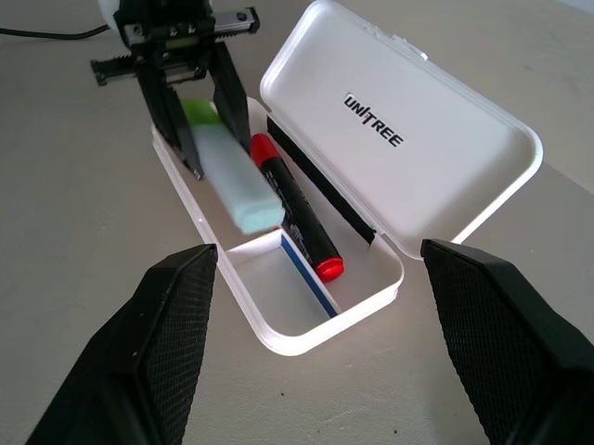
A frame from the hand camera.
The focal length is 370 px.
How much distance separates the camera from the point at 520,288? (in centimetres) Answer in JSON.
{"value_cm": 7.0}
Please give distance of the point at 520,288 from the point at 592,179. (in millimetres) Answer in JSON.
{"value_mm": 300}
